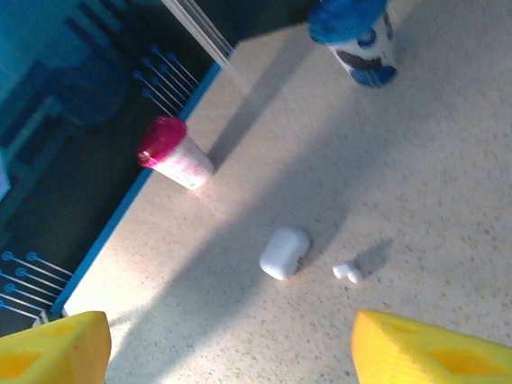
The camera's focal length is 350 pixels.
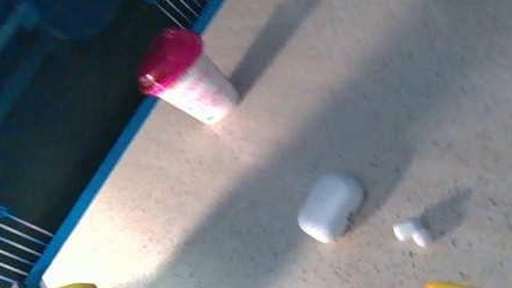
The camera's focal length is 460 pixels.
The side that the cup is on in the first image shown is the left.
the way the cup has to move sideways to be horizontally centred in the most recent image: right.
